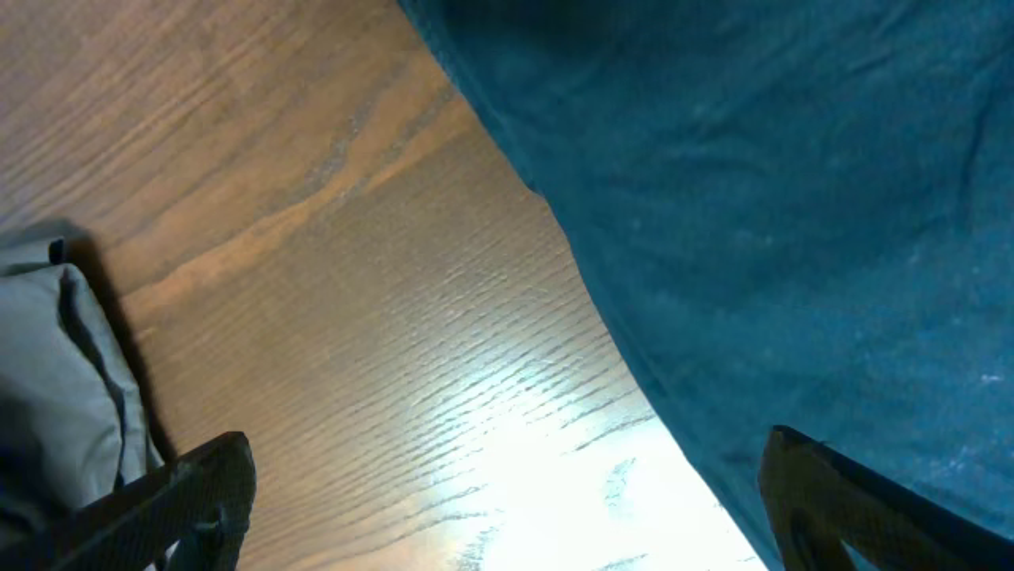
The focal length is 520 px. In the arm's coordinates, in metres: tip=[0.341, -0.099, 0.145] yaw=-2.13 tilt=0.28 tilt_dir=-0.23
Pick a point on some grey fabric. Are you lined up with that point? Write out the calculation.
Grey fabric: pixel (80, 451)
Going straight down, the gripper lands at: (534, 304)
Error right in the picture ≈ -0.260 m
Error up in the picture ≈ -0.095 m
Picture right, in the arm's axes = (cos(yaw), sin(yaw)) = (cos(-2.13), sin(-2.13)) = (-0.531, -0.848)
Picture up, in the arm's axes = (-sin(yaw), cos(yaw)) = (0.848, -0.531)
Move = error right × picture right + error up × picture up = -0.260 × (-0.531, -0.848) + (-0.095) × (0.848, -0.531) = (0.058, 0.271) m
Target = tip + move = (0.341, -0.099) + (0.058, 0.271) = (0.399, 0.172) m
Distance to move = √(0.058² + 0.271²) = 0.277 m
Lined up (within 0.02 m)? 0.277 ≥ 0.02, so no
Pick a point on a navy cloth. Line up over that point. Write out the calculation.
Navy cloth: pixel (758, 143)
Going straight down, the gripper lands at: (534, 304)
Error right in the picture ≈ 0.095 m
Error up in the picture ≈ 0.074 m
Picture right, in the arm's axes = (cos(yaw), sin(yaw)) = (cos(-2.13), sin(-2.13)) = (-0.531, -0.848)
Picture up, in the arm's axes = (-sin(yaw), cos(yaw)) = (0.848, -0.531)
Move = error right × picture right + error up × picture up = 0.095 × (-0.531, -0.848) + 0.074 × (0.848, -0.531) = (0.012, -0.120) m
Target = tip + move = (0.341, -0.099) + (0.012, -0.120) = (0.353, -0.219) m
Distance to move = √(0.012² + (-0.120)²) = 0.121 m
Already lined up (within 0.02 m)? 0.121 ≥ 0.02, so no
